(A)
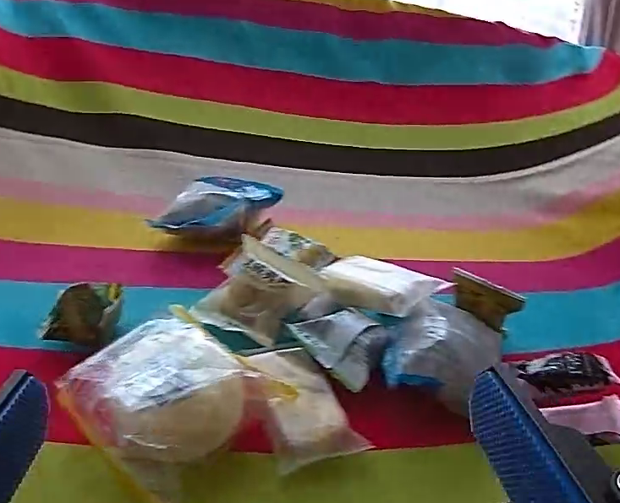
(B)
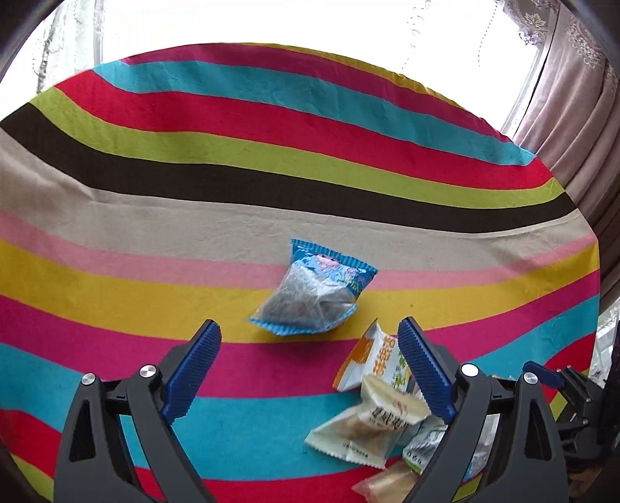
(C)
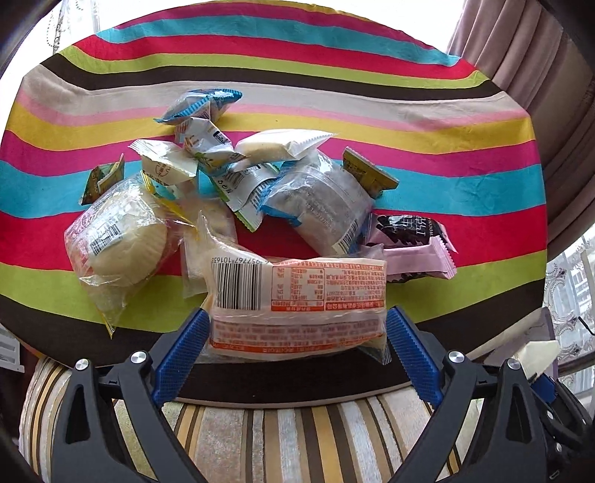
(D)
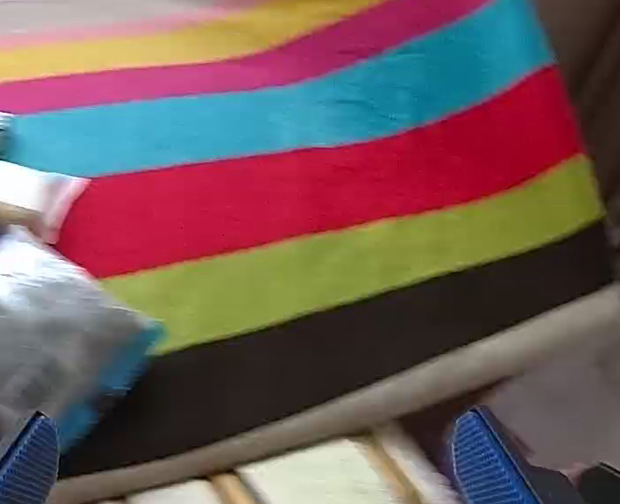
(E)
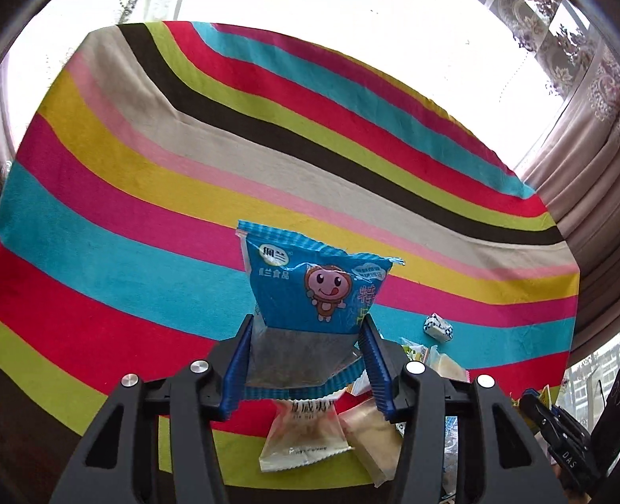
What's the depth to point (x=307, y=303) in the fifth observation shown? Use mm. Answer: ~93 millimetres
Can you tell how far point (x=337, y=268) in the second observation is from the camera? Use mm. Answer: ~183 millimetres
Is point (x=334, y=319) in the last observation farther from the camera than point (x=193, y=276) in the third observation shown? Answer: no
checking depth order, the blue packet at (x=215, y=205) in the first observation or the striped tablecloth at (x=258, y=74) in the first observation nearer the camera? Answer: the blue packet
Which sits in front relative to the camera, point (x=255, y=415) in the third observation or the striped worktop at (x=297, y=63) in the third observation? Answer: point (x=255, y=415) in the third observation
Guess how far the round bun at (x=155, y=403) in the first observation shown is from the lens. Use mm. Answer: ~226 millimetres
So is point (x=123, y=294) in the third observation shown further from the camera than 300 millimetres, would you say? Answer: no
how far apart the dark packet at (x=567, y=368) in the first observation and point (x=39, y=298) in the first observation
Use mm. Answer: ~356 millimetres
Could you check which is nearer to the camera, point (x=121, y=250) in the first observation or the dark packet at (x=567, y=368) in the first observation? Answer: the dark packet at (x=567, y=368) in the first observation
